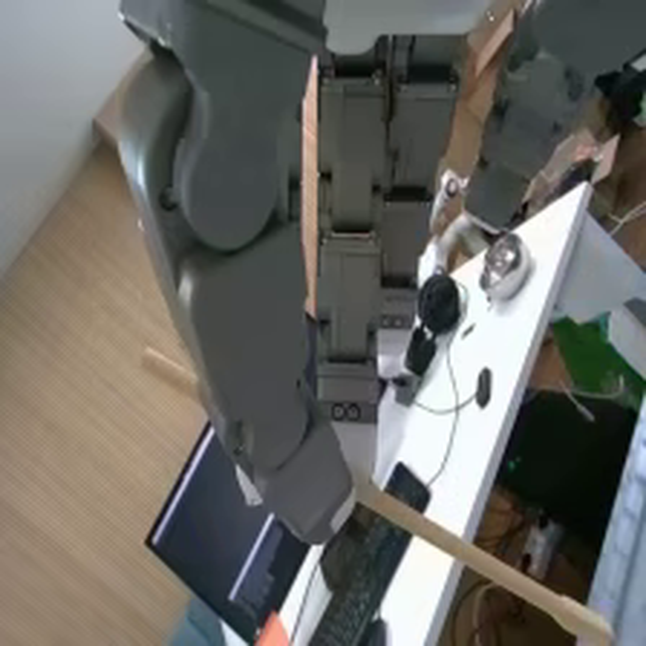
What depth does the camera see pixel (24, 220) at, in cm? 227
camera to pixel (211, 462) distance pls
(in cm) 92
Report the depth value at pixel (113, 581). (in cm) 228
